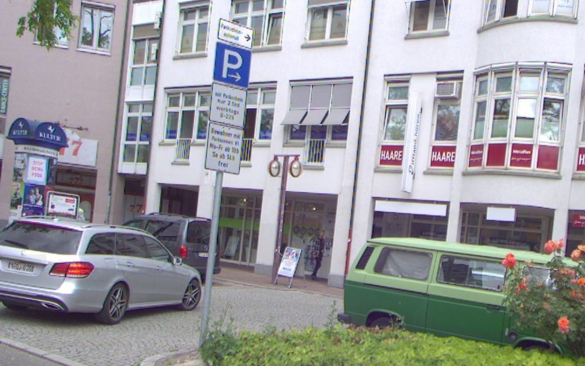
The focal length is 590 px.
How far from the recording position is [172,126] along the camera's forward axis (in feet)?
87.9

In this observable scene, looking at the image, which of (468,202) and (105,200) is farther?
(105,200)

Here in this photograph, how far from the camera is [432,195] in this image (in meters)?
18.3

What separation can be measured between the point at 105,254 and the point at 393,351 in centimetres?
515

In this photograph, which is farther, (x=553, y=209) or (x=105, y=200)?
(x=105, y=200)

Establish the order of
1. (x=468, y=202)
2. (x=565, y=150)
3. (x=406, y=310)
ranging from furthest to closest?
1. (x=468, y=202)
2. (x=565, y=150)
3. (x=406, y=310)

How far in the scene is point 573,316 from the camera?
5845 millimetres

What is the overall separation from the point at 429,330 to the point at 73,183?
2667 cm

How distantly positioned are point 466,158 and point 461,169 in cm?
35

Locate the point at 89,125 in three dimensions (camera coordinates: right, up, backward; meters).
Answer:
(-9.32, 2.48, -29.24)

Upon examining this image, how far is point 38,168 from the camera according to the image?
19599mm

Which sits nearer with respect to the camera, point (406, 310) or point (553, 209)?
point (406, 310)

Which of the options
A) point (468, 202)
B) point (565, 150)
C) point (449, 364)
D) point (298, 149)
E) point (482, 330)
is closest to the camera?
point (449, 364)

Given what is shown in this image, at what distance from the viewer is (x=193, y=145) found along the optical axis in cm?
2471

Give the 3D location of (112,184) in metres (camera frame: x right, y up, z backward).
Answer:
(-8.34, -0.17, -29.00)

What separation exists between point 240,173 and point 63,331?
12.1ft

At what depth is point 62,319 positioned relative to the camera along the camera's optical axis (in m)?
9.42

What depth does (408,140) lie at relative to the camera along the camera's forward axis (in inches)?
726

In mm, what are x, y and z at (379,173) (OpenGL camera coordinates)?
(2882, 289, -19528)

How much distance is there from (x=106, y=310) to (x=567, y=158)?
12713 mm

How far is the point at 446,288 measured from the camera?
8.86m

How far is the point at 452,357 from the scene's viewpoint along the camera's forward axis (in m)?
5.85

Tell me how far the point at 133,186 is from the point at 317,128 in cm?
1244
